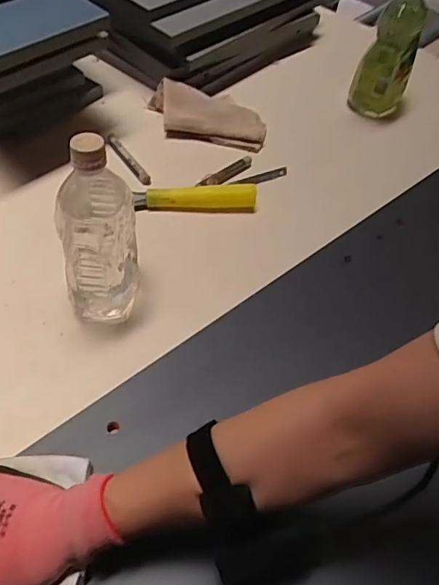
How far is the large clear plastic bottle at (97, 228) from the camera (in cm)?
51.7
